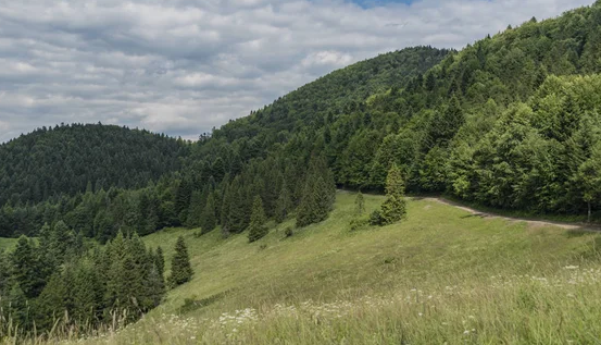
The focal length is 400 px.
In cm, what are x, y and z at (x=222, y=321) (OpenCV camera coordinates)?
(-131, 249, 672)

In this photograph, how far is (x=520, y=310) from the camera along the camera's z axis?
479 cm

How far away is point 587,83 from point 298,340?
66094 mm

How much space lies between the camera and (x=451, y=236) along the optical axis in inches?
1844

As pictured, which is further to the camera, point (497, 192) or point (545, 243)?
point (497, 192)

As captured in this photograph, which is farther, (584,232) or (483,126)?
(483,126)

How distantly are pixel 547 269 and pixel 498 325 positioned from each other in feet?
18.0

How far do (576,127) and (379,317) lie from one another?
57.9m

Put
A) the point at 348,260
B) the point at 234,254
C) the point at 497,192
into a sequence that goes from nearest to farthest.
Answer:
1. the point at 348,260
2. the point at 497,192
3. the point at 234,254

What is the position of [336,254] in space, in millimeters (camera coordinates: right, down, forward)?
(4390, 10037, 49697)

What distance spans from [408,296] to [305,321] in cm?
162

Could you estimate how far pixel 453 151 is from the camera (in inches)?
2956

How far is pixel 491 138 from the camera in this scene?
63.9 metres

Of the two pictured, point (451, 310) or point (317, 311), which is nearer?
point (451, 310)

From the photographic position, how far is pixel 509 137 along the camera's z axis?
2248 inches

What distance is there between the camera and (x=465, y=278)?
786 cm

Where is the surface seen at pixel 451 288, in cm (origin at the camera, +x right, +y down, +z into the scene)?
(268, 207, 724)

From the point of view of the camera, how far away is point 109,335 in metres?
6.08

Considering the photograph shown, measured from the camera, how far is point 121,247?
70734 mm

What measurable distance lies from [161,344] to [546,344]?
14.9 feet

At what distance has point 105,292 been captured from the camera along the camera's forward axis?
198 ft

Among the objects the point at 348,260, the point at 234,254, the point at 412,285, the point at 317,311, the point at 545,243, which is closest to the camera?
the point at 317,311

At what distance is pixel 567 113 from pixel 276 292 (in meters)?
56.1
